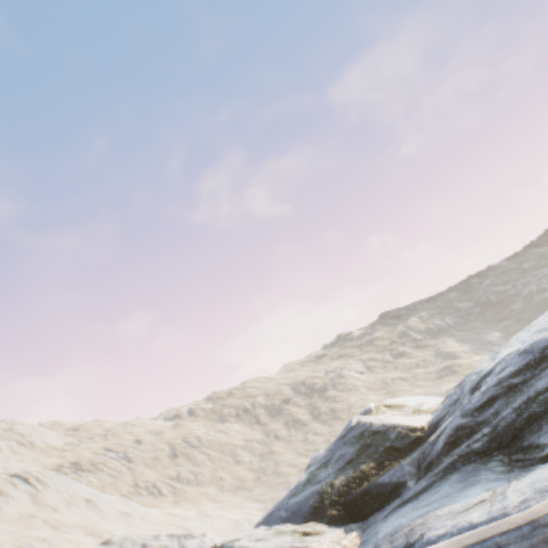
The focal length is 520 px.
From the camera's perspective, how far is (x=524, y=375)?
1696 cm

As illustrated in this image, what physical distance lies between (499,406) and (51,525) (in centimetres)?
7318

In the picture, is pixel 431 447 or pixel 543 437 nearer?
pixel 543 437

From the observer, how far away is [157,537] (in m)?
31.1

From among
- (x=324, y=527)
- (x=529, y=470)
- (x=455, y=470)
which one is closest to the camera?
(x=529, y=470)

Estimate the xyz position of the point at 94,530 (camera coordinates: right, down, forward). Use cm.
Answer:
(-2439, 3613, 7242)

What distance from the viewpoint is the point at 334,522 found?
2026cm

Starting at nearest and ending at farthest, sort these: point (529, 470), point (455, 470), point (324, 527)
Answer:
point (529, 470) → point (455, 470) → point (324, 527)

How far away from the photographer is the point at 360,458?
71.7 ft

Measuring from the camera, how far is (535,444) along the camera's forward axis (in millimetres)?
14248

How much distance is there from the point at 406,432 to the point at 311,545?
7532mm

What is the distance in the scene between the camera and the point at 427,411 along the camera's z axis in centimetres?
2631

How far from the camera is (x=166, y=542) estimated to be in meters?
30.3

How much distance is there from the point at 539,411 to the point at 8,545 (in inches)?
2541

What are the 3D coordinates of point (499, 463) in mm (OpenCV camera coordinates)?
(7138, 6048, 15005)

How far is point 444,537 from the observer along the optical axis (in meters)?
12.3

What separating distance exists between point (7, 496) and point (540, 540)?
92032 millimetres

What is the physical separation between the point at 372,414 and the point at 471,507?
12250mm

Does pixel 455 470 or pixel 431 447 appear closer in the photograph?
pixel 455 470

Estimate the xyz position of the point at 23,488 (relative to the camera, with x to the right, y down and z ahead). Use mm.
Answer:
(-37253, 33379, 81949)

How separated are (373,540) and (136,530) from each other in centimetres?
6974

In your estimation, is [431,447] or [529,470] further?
[431,447]

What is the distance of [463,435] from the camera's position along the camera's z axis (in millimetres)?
17528
